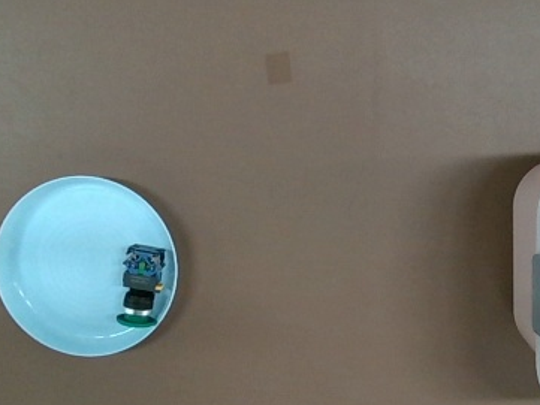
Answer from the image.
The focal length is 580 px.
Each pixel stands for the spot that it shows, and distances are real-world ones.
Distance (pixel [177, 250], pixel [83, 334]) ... 132 millimeters
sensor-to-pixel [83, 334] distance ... 604 millimeters
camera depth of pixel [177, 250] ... 596 millimeters
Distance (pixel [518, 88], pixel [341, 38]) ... 180 millimeters
